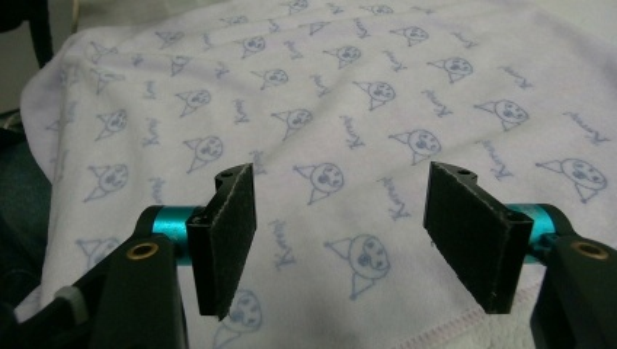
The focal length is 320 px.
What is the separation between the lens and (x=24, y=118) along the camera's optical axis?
0.260m

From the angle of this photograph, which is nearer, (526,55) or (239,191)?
(239,191)

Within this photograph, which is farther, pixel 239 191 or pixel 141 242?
pixel 239 191

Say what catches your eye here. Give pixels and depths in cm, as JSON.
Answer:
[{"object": "cloth", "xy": [349, 93], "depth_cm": 21.5}]

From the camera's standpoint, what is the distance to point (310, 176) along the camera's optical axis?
17.4 centimetres

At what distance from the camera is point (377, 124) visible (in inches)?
7.70

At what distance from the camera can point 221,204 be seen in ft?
0.256

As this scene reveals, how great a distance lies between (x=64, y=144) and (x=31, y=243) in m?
0.165

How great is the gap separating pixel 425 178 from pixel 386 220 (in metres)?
0.035

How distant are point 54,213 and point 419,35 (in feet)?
0.922

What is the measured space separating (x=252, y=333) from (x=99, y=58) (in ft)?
0.912

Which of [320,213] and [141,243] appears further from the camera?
[320,213]

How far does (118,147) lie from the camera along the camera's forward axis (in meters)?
0.205

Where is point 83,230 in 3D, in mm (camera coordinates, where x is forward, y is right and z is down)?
(166, -119, 30)

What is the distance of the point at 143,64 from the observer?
0.266 meters

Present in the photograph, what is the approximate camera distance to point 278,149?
0.189 metres

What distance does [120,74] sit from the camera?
26.0cm

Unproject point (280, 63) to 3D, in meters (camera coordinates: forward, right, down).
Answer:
(0.246, -0.022, -0.086)
